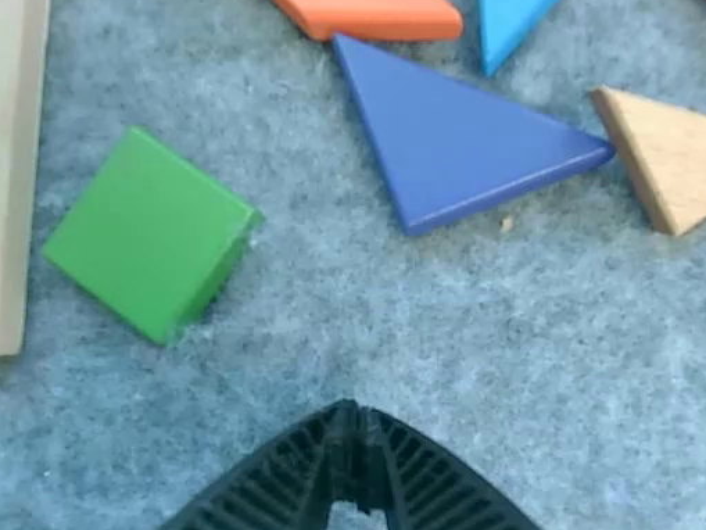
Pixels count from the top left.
- Can I get the width of the green square at (151, 233) in cm?
- To fit around the green square at (151, 233), the fingers should spread 3.6 centimeters.
